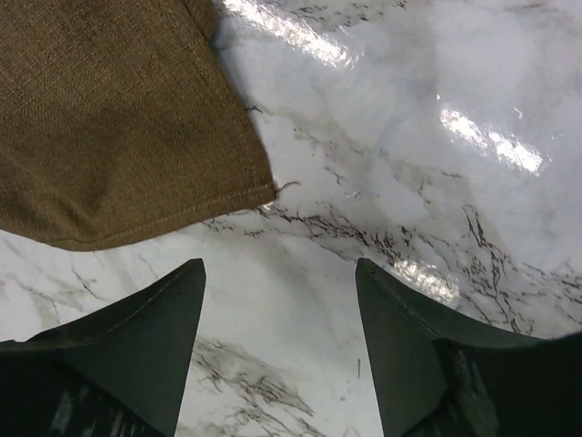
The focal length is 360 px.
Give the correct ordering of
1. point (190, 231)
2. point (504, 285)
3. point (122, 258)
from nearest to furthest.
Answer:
point (504, 285), point (190, 231), point (122, 258)

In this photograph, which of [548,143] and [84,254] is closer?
[548,143]

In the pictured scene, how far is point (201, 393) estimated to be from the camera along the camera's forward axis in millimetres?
242

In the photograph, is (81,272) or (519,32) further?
(81,272)

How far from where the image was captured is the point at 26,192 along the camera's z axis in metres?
0.219

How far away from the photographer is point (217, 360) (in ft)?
0.750

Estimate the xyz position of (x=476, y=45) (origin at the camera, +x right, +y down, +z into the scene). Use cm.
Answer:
(7.2, -6.9, 14.0)

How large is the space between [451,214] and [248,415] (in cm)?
18.3

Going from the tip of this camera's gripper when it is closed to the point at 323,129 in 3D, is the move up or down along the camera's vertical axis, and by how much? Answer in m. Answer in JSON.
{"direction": "up", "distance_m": 0.062}

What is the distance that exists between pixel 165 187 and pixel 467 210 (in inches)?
6.12

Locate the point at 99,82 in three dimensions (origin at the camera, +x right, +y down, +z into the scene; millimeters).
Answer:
(-85, -60, 155)

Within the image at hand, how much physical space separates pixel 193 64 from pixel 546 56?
0.142m

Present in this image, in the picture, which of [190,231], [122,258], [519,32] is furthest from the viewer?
[122,258]

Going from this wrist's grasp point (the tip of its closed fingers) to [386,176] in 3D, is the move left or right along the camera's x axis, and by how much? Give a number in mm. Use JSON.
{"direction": "right", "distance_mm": 49}

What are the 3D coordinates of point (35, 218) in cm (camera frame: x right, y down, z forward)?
(-16.2, -0.1, 22.2)

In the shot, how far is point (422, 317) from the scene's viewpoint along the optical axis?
0.281ft

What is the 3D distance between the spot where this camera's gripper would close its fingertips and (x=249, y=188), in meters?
0.052

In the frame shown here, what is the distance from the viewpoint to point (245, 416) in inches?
9.33

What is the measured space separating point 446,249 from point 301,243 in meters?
0.071

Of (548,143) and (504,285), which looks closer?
(548,143)

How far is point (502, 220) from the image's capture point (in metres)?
0.156

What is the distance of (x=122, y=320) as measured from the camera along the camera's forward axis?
0.085 metres

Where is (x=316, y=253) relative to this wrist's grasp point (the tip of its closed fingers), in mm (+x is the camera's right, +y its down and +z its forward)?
(18, -2, 37)

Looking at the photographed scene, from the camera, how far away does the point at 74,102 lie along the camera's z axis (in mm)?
159

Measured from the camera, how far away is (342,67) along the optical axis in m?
0.156

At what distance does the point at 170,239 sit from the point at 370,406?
0.152 metres

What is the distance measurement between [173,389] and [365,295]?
0.229ft
